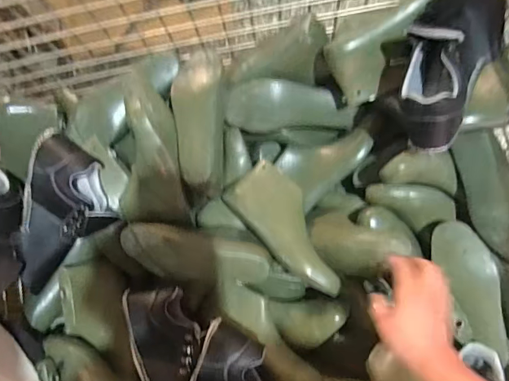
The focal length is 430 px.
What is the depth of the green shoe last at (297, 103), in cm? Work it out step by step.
Edges: (225, 111), (355, 111)
Actual size: about 24.3 cm
Size in pixels = 355 - 225 = 130 px
Depth = focal length * actual size / size in pixels = 430 * 24.3 / 130 = 80.4 cm
